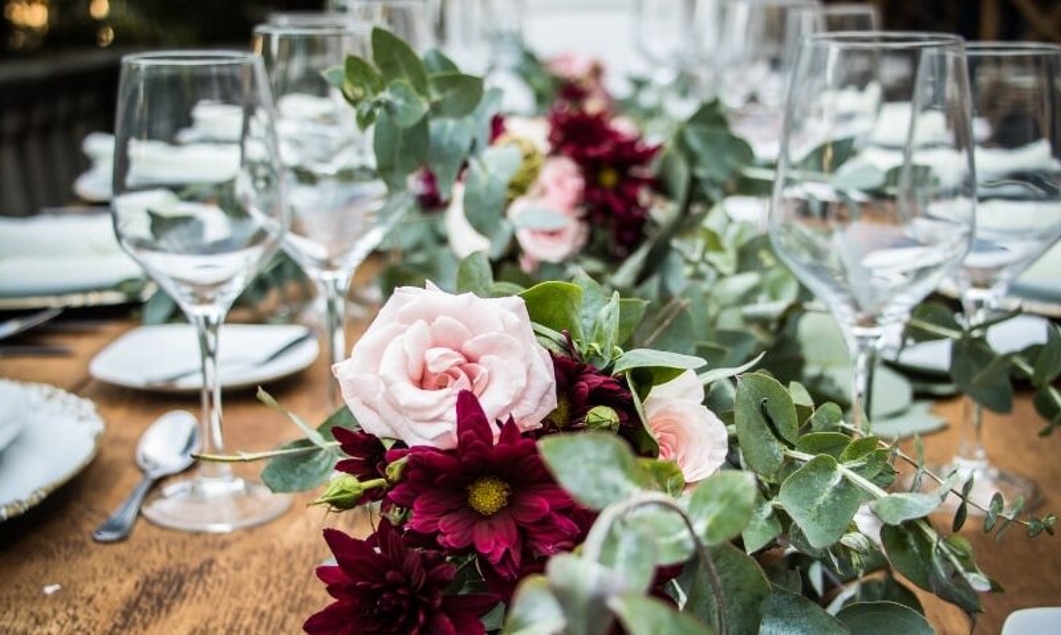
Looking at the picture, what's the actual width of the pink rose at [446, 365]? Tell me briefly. About 7.7 cm.
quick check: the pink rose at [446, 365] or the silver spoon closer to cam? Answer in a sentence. It's the pink rose.
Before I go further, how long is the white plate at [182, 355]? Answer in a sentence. I'd put the white plate at [182, 355] at 13.6 cm.
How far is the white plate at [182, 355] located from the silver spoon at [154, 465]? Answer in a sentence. It comes to 16.2 cm.
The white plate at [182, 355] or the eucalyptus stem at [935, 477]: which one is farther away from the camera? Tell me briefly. the white plate
